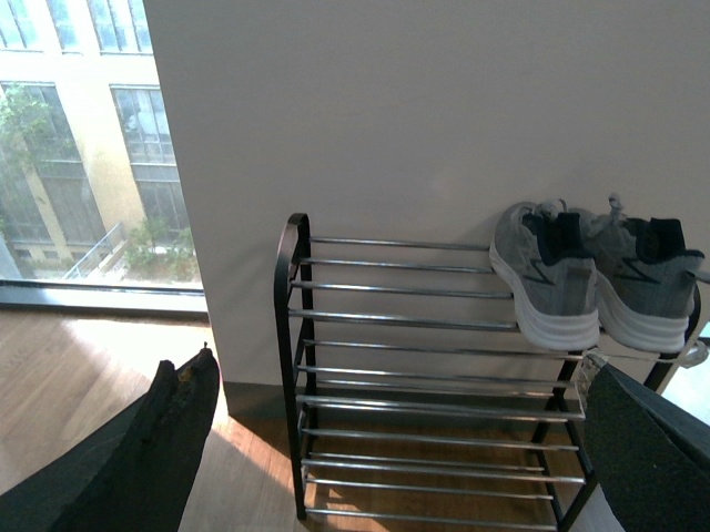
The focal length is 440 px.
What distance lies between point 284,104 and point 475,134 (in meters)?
0.244

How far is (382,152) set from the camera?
579 mm

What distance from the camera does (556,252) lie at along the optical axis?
17.93 inches

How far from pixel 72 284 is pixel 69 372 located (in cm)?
48.2

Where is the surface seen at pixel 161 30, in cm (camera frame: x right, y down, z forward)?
(-22.5, -28.2, 51.2)

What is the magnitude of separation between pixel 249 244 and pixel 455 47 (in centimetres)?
38.5

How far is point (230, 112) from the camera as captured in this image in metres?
0.567

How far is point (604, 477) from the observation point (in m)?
0.089

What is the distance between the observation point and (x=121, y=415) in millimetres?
74

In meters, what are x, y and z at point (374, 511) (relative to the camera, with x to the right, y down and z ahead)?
(0.035, 0.422, 0.778)

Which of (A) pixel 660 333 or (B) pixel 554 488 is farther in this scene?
(B) pixel 554 488

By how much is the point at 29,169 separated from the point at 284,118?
2.980 feet

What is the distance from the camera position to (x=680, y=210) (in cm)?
59.3

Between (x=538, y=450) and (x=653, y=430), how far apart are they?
2.745 feet

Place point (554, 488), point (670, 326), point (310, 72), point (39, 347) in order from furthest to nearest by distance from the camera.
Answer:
point (39, 347) > point (554, 488) > point (310, 72) > point (670, 326)

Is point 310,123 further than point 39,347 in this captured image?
No

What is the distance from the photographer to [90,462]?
0.214 ft

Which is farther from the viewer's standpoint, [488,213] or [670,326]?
[488,213]

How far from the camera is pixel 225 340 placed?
2.719 feet

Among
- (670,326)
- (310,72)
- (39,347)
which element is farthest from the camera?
(39,347)

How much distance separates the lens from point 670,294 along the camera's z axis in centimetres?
41.5

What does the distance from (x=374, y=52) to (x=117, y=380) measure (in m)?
0.853

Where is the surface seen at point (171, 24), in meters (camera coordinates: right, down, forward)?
(-0.215, -0.290, 0.516)
